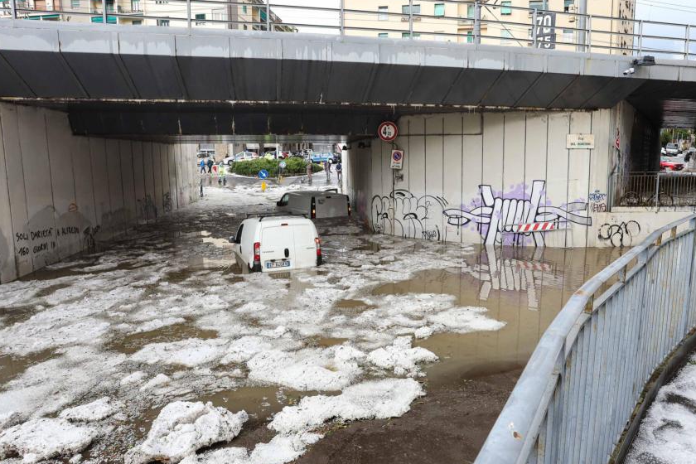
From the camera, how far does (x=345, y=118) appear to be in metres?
17.8

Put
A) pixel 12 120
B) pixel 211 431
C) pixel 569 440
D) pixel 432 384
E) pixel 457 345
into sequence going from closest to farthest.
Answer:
pixel 569 440 → pixel 211 431 → pixel 432 384 → pixel 457 345 → pixel 12 120

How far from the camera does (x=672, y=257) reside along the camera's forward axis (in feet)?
14.4

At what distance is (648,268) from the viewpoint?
3.76m

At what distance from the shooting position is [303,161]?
54905mm

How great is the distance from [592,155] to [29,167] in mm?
15471

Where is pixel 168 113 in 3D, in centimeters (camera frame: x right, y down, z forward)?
(-586, -392, 1739)

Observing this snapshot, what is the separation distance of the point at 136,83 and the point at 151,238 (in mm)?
8318

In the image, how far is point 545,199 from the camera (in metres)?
15.0

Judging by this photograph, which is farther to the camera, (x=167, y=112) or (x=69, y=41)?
(x=167, y=112)

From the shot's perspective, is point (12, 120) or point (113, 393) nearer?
point (113, 393)

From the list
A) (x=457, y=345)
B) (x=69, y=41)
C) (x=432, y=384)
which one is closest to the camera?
(x=432, y=384)

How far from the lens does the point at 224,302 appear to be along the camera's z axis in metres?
10.5

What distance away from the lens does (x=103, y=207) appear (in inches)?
744

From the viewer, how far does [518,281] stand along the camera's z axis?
37.9 ft

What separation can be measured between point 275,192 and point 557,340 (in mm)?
36138

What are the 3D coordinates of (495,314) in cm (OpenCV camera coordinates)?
(273, 151, 912)

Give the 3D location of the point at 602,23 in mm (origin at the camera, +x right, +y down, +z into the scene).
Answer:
(22639, -18520, 42409)

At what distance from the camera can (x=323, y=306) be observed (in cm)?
992

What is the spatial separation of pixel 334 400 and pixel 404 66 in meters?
8.98

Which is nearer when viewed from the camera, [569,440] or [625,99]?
[569,440]

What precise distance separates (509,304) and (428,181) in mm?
7701

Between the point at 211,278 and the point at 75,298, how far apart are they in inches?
108
